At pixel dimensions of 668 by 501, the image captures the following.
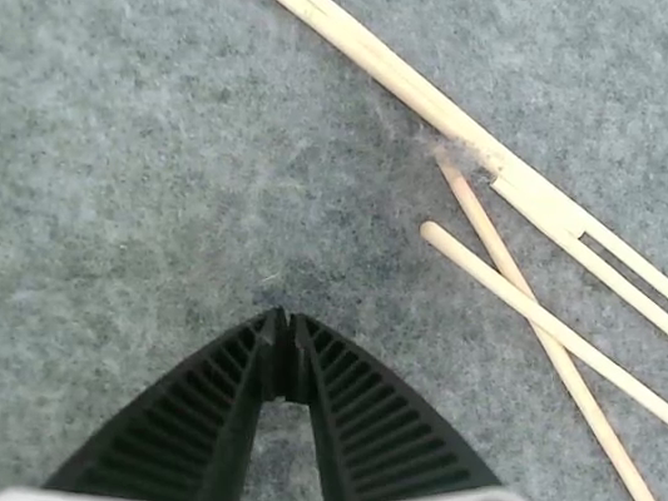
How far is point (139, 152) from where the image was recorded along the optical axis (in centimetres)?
15.3

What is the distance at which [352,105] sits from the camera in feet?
0.59

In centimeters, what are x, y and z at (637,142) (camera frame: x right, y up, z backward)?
(11.8, 4.2, -22.2)

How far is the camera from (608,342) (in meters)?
0.20

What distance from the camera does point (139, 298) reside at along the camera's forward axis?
0.477 feet

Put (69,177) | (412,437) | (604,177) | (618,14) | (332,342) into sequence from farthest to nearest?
(618,14) → (604,177) → (69,177) → (332,342) → (412,437)

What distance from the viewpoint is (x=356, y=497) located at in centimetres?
8.0

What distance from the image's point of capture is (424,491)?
81 millimetres

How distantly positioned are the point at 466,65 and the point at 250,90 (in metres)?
0.08

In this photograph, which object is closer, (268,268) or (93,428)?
(93,428)

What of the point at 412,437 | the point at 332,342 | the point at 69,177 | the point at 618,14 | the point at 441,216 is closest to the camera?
the point at 412,437

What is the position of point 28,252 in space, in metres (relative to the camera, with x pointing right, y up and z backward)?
(-0.075, 0.000, -0.139)

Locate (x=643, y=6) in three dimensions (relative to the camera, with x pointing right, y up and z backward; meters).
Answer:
(0.131, 0.104, -0.239)

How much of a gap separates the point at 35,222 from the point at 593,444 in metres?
0.18

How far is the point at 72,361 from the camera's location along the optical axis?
5.40 inches

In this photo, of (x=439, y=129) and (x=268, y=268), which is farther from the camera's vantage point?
(x=439, y=129)

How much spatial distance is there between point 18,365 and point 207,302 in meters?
0.05

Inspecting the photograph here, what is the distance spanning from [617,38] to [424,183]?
11.7 cm

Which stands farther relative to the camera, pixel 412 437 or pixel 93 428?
pixel 93 428

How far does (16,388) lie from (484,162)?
15.0cm

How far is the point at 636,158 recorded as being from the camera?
220mm

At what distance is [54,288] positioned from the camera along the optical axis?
0.14 m

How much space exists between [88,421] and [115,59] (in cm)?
9.6
